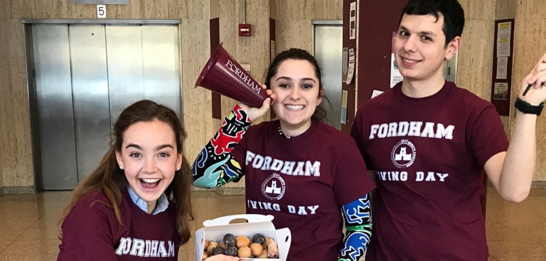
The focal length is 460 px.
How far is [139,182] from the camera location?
148 cm

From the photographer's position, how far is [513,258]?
11.9 ft

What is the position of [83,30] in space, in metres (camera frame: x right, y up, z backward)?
(-2.38, 1.25, -5.75)

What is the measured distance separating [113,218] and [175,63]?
15.4 feet

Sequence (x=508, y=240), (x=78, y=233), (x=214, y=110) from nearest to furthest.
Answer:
(x=78, y=233) → (x=508, y=240) → (x=214, y=110)

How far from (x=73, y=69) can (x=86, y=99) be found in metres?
0.40

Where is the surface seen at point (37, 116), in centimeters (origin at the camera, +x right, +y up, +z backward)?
(-305, 19, -592)

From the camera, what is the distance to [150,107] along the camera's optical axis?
1.54 meters

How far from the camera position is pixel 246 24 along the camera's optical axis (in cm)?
529

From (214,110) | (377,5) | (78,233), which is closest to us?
(78,233)

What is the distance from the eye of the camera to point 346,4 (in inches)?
149

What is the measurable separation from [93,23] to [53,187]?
2.23 meters

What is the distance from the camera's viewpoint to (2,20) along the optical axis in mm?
5609

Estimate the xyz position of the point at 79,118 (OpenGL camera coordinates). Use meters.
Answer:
(-2.51, 0.16, -5.93)

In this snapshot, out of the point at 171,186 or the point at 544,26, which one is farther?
the point at 544,26

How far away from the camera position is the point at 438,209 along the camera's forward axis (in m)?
1.49

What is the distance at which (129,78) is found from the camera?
19.3 ft

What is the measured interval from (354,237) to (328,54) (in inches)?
190

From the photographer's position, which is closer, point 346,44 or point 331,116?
point 346,44

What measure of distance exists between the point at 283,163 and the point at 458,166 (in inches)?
22.9

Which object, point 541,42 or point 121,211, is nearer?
point 121,211

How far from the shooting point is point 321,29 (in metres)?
6.07

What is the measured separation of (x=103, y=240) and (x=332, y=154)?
78 centimetres
